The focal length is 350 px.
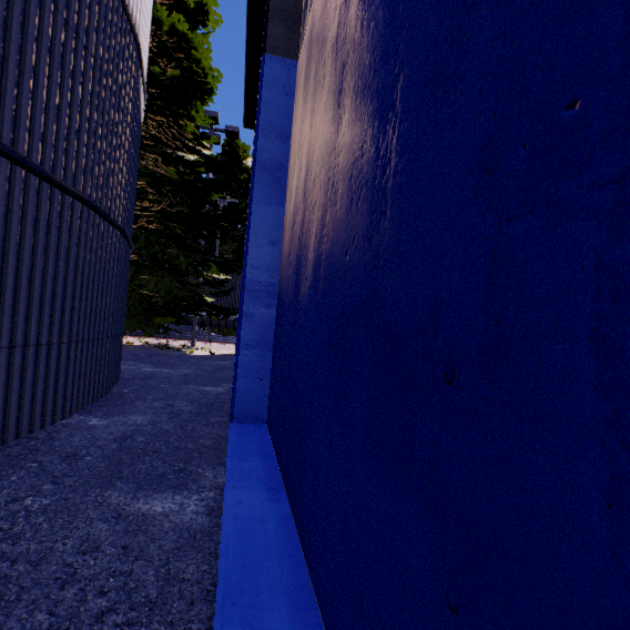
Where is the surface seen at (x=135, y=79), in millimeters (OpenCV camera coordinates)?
(-3074, -4015, 6109)

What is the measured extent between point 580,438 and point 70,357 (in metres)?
5.18

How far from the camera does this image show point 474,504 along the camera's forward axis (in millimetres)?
736

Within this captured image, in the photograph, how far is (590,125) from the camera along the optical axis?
582 millimetres

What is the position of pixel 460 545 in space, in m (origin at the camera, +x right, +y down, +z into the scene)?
(0.31, 0.50, 0.76)

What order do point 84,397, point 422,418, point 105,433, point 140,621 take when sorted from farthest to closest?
point 84,397
point 105,433
point 140,621
point 422,418

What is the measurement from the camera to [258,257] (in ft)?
15.9

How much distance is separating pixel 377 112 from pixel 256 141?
3790mm

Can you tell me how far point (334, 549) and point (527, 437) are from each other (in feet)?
4.22

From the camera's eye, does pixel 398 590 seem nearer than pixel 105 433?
Yes

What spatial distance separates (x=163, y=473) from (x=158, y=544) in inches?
41.8

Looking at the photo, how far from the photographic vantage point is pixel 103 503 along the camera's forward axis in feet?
8.28

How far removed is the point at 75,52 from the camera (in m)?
4.10

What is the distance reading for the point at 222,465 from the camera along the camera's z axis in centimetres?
342

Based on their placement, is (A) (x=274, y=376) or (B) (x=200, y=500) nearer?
(B) (x=200, y=500)

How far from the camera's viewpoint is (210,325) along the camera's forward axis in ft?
69.6

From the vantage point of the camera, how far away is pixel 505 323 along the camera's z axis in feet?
2.33

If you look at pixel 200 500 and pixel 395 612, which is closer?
pixel 395 612

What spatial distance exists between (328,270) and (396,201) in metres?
0.91

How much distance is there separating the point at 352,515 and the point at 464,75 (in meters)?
1.50

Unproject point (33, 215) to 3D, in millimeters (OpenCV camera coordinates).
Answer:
(-2902, -1016, 3593)

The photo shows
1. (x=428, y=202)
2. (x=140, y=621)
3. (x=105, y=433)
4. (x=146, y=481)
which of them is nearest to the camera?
(x=428, y=202)

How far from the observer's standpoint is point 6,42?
314 centimetres
